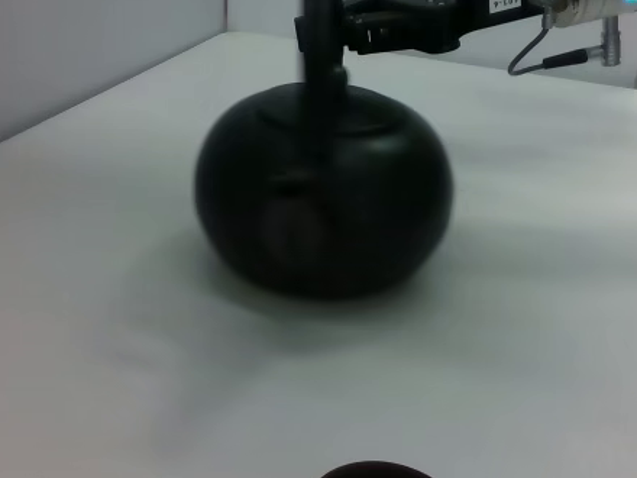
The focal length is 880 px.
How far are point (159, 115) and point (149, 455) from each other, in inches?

15.0 in

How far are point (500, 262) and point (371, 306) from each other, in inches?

3.6 in

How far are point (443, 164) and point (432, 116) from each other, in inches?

10.5 in

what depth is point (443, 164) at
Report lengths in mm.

439 mm

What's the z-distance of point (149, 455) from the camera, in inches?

13.2 in

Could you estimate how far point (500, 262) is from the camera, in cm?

49.1 cm

